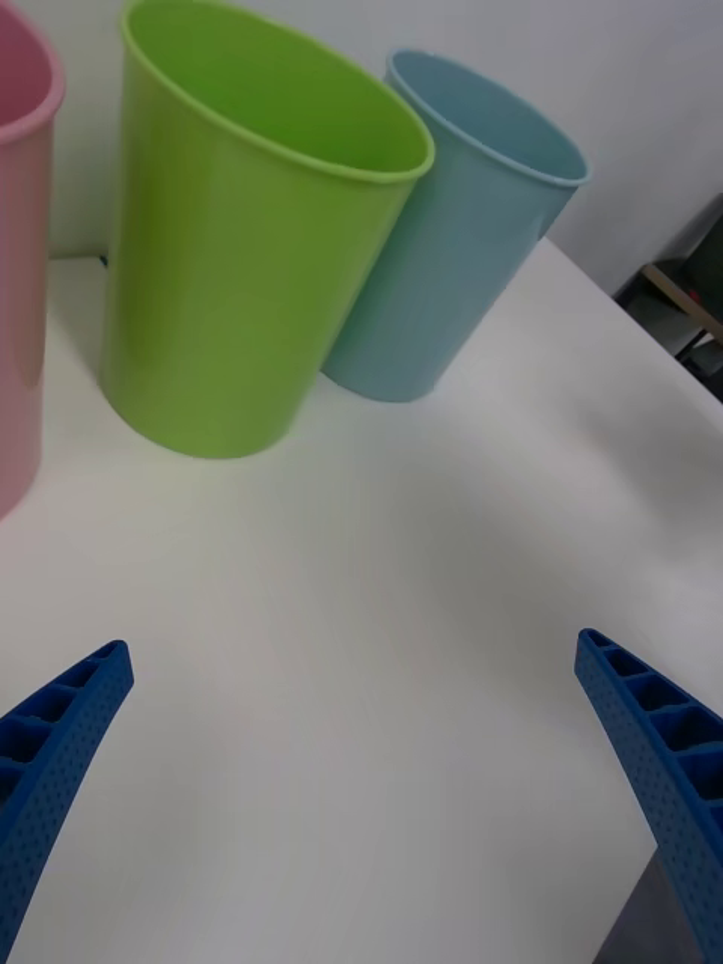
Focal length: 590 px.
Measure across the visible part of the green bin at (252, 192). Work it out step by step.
Real size ≈ 26.2 cm
Edges: (255, 451), (281, 26)
Apparent size = sqrt((281 - 255)^2 + (451 - 26)^2) = 426 px
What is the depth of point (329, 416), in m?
0.50
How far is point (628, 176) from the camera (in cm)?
100.0
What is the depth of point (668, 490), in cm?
63.0
